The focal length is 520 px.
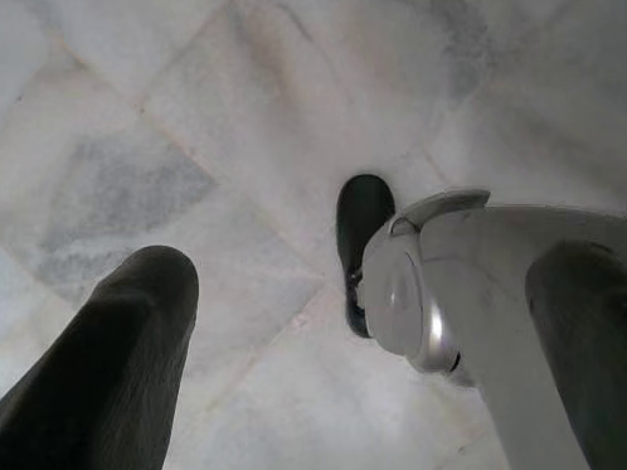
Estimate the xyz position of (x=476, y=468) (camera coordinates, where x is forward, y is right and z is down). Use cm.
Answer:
(62.4, 20.4, 29.1)

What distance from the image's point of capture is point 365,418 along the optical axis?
0.63 metres

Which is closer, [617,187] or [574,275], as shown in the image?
[574,275]

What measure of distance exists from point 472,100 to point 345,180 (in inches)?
6.83

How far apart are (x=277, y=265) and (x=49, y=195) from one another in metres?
0.29

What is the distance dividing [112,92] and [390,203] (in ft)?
1.15

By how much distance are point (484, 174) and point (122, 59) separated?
0.44m

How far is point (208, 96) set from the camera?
0.60 metres

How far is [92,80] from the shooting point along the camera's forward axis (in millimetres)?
604

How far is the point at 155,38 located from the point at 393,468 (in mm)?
592

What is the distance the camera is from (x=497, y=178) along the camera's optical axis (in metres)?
0.59

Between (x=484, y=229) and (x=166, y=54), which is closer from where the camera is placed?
(x=484, y=229)

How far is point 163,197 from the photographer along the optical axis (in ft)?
2.01

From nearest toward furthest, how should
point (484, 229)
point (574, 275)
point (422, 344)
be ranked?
point (574, 275) < point (484, 229) < point (422, 344)

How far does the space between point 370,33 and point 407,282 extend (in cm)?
40.6

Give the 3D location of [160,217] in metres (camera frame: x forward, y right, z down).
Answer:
(0.616, -0.182, -0.021)

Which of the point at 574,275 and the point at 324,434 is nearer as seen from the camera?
the point at 574,275

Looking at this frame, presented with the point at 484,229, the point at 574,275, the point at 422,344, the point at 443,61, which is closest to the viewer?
the point at 574,275

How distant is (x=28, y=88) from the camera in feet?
2.00

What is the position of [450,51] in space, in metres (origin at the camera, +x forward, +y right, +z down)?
(0.581, 0.156, -0.210)

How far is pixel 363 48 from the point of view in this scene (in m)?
0.58

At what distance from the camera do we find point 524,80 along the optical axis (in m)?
0.58

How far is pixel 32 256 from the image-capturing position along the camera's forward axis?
0.63m
